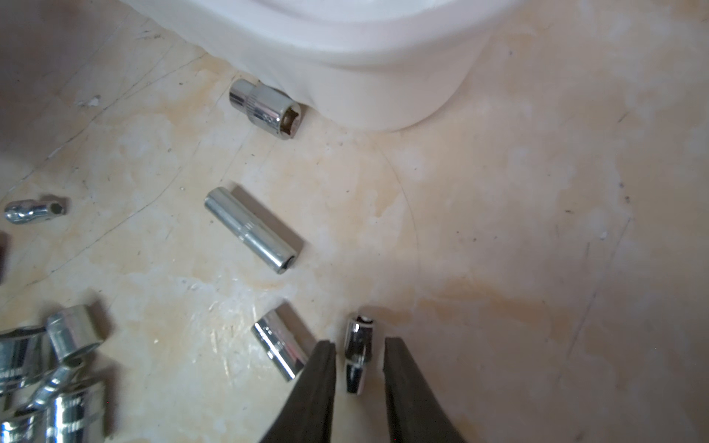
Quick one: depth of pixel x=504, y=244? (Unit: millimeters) 105 mm.
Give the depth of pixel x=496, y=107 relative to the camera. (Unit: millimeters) 112 mm.
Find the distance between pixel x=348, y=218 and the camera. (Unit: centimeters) 11.3 cm.
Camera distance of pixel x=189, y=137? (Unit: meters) 0.127 m.
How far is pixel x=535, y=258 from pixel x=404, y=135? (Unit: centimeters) 7.4 cm.
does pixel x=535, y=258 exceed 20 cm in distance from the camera No.
